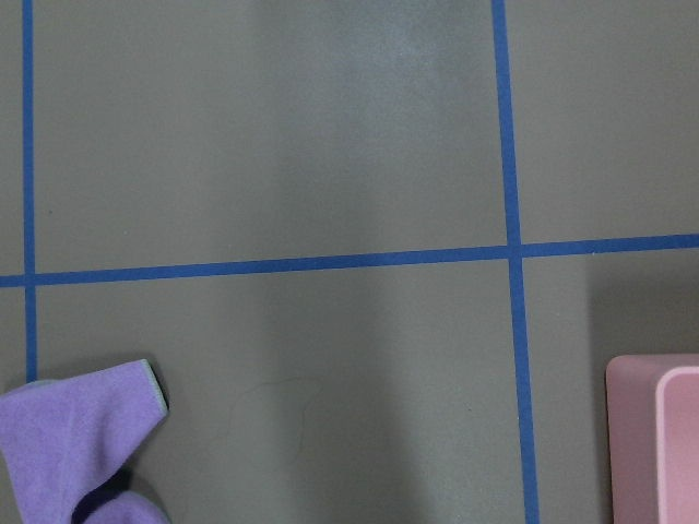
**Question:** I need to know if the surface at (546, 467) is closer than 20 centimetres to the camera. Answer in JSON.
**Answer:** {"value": false}

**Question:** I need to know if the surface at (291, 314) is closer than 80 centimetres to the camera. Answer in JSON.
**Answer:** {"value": true}

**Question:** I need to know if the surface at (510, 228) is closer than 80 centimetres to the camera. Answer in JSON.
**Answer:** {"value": true}

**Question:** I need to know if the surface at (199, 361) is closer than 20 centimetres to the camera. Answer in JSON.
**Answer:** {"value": false}

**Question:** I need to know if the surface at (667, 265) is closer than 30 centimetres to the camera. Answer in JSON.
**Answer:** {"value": false}

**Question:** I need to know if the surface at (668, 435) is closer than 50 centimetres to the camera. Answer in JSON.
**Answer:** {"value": true}

